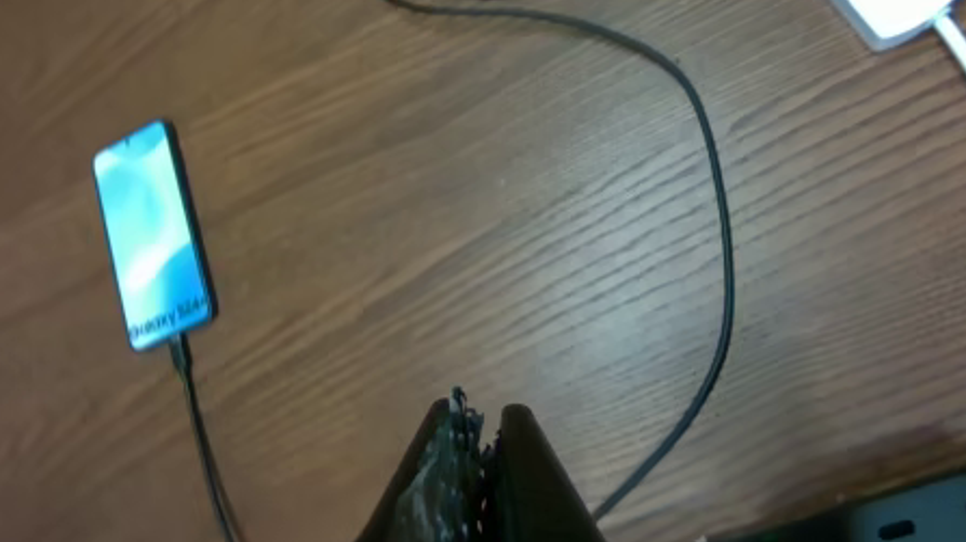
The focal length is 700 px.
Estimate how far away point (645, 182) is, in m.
0.408
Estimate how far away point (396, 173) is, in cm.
46.1
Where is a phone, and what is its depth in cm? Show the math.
Location: (139, 171)
Edge pixels: (129, 136), (175, 334)
Apparent span = √((175 - 129)² + (334 - 136)²) = 203 px
Real span ≈ 15.5 cm
Depth = focal length × real span / apparent span = 700 × 15.5 / 203 = 53.4 cm
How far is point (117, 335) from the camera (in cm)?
51.4
